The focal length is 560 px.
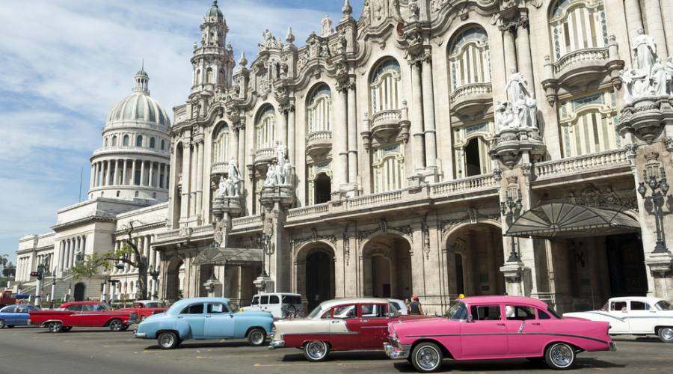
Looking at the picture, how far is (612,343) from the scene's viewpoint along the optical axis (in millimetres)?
12633

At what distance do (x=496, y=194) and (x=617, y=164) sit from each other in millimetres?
5613

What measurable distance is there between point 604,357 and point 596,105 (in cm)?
1589

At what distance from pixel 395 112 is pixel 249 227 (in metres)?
13.8

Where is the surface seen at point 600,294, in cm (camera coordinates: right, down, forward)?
(1238, 504, 2627)

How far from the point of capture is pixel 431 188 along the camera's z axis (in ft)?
97.7

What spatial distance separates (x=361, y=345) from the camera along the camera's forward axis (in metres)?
15.3

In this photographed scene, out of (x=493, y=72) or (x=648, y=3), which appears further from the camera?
(x=493, y=72)

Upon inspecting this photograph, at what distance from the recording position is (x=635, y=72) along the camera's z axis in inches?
890

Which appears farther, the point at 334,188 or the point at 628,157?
the point at 334,188

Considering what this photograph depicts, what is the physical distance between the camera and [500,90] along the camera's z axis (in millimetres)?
29750

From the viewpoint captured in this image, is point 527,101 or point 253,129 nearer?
point 527,101

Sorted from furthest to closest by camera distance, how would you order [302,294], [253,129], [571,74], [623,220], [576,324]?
[253,129], [302,294], [571,74], [623,220], [576,324]

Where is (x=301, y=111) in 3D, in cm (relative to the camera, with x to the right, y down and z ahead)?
(-257, -561, 4131)

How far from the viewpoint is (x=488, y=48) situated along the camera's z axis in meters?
31.1

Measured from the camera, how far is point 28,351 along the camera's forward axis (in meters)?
18.1

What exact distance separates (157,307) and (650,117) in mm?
26518

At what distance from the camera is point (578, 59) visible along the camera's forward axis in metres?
26.9

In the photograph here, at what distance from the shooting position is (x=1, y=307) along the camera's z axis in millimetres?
44531

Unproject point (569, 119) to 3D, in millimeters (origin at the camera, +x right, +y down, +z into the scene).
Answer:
(11458, -3329, 27516)

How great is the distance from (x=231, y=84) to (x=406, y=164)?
2876 centimetres

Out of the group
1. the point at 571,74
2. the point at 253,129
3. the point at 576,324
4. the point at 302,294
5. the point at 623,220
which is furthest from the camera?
the point at 253,129

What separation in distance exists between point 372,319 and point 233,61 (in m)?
45.3
